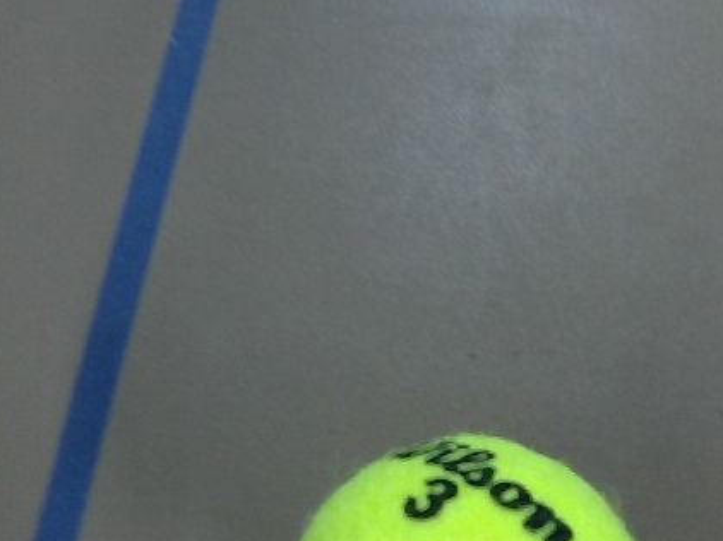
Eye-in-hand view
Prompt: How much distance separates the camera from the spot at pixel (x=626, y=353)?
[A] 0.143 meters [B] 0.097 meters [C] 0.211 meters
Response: C

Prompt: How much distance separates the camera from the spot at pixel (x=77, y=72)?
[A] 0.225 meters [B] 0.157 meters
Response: A

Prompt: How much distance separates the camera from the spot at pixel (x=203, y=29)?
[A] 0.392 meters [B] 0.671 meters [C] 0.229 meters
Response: C

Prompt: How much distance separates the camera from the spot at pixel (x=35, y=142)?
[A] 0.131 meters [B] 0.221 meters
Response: B

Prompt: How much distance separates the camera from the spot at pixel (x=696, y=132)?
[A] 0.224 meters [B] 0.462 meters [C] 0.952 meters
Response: A

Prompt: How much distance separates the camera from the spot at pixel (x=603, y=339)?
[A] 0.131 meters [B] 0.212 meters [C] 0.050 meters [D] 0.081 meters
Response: B

